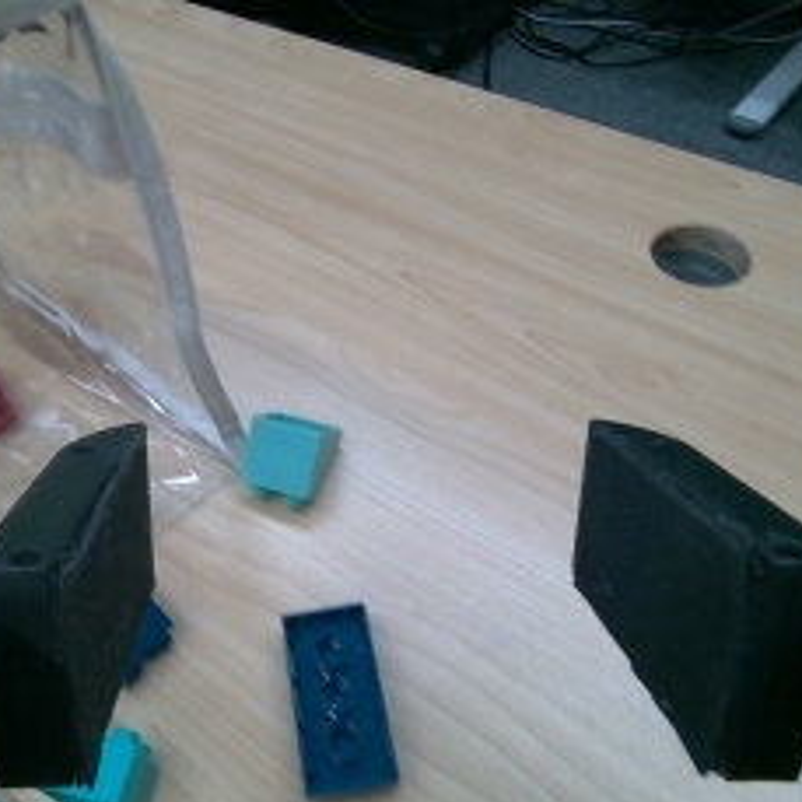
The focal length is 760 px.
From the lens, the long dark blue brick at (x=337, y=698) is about 26.8 centimetres away.
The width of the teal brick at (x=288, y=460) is 3.5 centimetres.
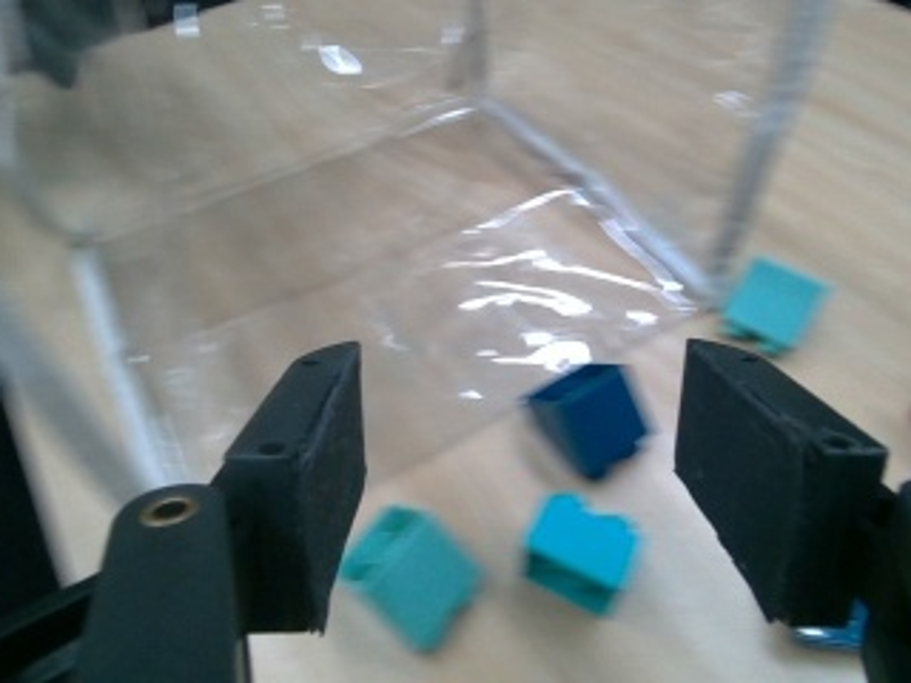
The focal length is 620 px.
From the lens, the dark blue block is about 21.8 centimetres away.
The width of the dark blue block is 3.4 centimetres.
